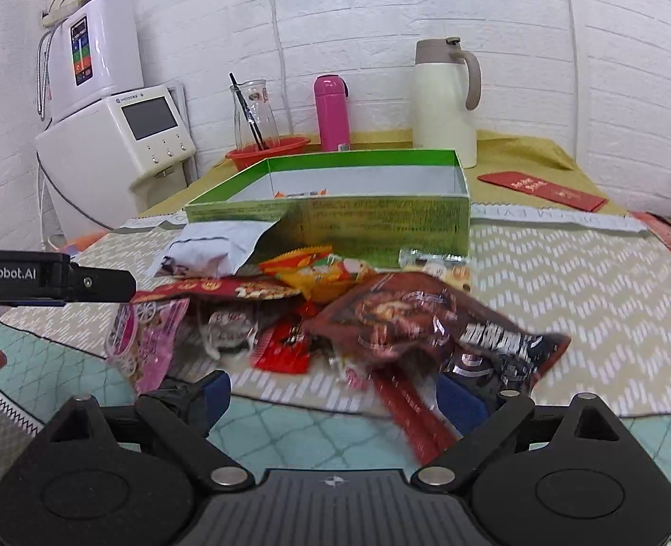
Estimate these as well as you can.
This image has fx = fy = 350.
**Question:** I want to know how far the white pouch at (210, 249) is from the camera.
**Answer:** About 0.27 metres from the camera.

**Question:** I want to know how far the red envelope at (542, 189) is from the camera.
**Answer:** About 0.48 metres from the camera.

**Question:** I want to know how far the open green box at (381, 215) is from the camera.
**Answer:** About 0.29 metres from the camera.

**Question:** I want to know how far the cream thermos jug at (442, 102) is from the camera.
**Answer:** About 0.58 metres from the camera.

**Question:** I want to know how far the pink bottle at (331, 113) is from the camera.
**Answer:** About 0.68 metres from the camera.

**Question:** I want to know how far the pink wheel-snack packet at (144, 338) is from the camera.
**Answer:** About 0.20 metres from the camera.

